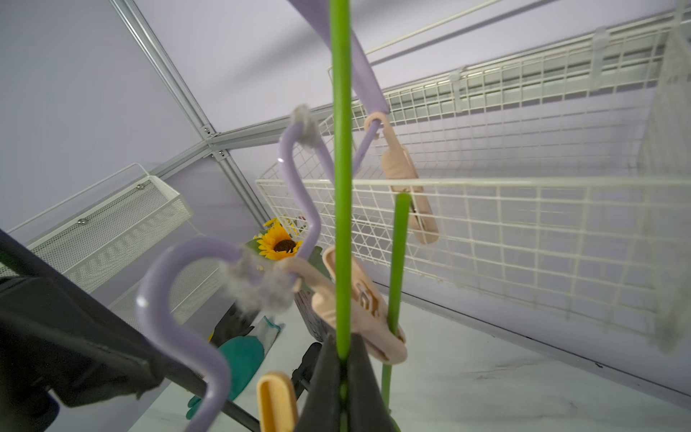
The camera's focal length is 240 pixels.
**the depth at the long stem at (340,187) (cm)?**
approx. 6.4cm

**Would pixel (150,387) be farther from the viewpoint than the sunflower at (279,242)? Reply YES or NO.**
NO

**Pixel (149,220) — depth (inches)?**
approx. 17.7in

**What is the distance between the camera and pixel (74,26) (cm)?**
approx. 45.9cm

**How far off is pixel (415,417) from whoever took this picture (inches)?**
approx. 14.4in

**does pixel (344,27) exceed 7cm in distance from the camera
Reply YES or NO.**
NO

